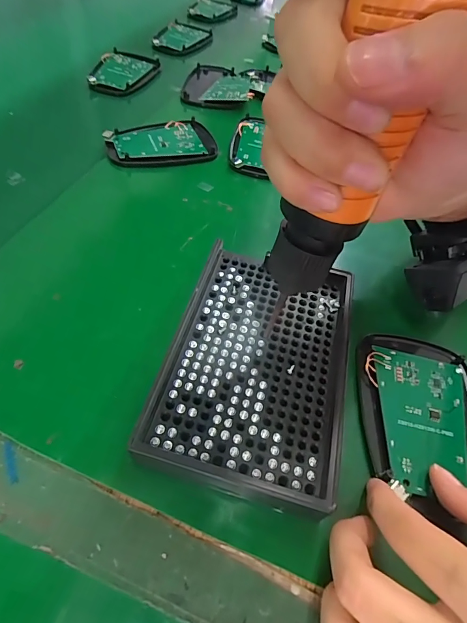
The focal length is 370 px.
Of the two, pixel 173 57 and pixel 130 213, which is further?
pixel 173 57

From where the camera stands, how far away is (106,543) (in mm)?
161

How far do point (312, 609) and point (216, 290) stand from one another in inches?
6.16

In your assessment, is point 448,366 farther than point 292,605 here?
Yes

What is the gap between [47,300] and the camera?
229mm

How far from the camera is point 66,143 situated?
85.0 centimetres

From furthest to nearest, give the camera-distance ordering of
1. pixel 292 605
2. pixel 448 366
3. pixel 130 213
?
1. pixel 130 213
2. pixel 448 366
3. pixel 292 605

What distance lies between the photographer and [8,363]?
20.2cm

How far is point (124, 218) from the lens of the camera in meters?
0.279

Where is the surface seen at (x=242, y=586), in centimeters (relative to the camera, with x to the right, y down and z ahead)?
(0.4, 11.1, 15.7)

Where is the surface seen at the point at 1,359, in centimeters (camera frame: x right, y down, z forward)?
(-12.6, 2.6, 20.4)

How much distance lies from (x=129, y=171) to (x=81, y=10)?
2.099ft

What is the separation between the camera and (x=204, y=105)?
1.270 ft

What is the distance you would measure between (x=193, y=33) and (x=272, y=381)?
1.735 feet

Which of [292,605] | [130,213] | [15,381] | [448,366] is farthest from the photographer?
[130,213]

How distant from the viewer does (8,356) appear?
205 millimetres

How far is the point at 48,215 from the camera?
0.271m

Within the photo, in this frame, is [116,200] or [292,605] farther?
[116,200]

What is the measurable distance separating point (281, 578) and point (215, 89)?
0.424m

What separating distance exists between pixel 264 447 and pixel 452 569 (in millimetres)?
79

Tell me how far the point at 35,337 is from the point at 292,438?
152mm

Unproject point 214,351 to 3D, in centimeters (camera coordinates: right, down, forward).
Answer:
(-1.0, 2.2, 20.3)

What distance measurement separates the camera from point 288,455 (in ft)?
0.575
